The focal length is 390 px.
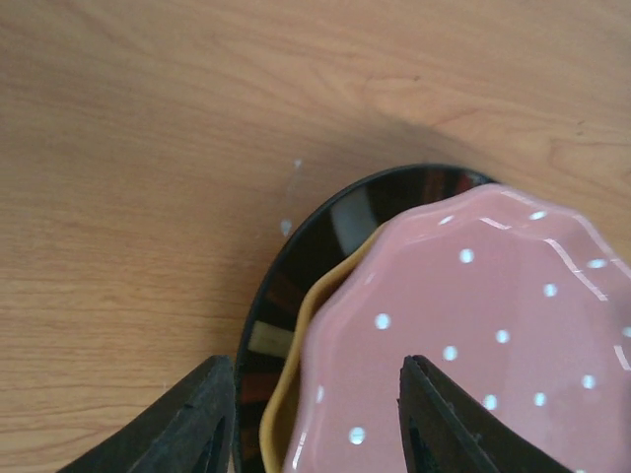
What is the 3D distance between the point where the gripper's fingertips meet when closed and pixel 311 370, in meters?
0.039

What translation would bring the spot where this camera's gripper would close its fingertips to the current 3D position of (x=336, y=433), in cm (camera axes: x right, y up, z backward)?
(0.8, -3.8, -4.8)

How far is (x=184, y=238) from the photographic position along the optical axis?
0.174 m

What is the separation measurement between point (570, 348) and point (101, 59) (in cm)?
25.7

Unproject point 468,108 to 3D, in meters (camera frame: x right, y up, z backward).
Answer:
(0.103, 0.085, -0.253)

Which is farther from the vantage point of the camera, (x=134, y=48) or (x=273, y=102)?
(x=273, y=102)

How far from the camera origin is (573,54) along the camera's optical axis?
12.07 inches

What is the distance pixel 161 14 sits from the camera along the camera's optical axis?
182 millimetres

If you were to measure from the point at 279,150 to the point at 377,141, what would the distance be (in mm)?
60

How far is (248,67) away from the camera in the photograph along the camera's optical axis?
0.643ft

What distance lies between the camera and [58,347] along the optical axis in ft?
0.491

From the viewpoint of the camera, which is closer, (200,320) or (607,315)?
(200,320)

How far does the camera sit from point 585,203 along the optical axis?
28.9cm

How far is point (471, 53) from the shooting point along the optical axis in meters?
0.261

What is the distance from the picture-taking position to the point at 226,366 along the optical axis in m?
0.088

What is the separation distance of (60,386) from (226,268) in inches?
3.11

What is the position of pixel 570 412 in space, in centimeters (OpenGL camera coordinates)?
(12.4, -8.4, -18.3)

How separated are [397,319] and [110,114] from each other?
0.497 ft

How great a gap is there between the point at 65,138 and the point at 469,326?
0.191 meters

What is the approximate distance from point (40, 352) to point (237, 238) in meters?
0.089

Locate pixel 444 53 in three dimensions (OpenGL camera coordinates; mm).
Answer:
(86, 121, -251)

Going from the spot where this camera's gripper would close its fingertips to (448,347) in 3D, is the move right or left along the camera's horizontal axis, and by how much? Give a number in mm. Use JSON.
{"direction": "right", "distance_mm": 57}

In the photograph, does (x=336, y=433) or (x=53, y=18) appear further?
(x=53, y=18)

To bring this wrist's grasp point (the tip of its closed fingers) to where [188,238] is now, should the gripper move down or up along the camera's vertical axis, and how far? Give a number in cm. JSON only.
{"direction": "up", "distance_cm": 3.4}

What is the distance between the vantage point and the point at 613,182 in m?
0.306

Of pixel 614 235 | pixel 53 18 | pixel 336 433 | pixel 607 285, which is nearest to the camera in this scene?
pixel 336 433

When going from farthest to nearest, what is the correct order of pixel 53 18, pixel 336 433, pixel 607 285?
pixel 607 285 > pixel 53 18 > pixel 336 433
